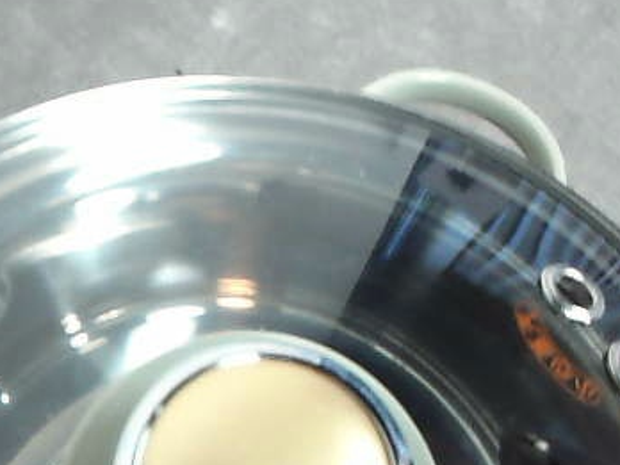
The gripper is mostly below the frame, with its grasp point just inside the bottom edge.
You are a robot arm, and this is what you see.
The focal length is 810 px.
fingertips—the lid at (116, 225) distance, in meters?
Looks like 0.110 meters.
